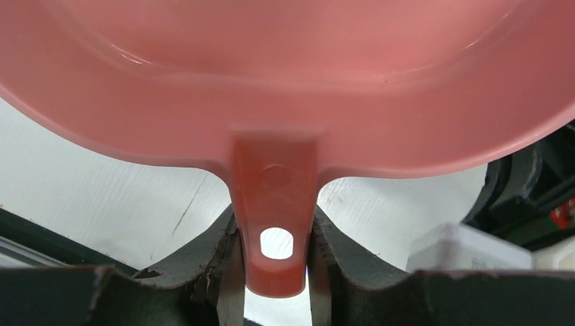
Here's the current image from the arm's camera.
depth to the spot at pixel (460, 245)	15.0 cm
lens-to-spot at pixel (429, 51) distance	10.3 cm
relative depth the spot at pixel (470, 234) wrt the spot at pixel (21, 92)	6.5 cm
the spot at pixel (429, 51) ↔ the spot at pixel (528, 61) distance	2.7 cm
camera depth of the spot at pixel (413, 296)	3.4 cm
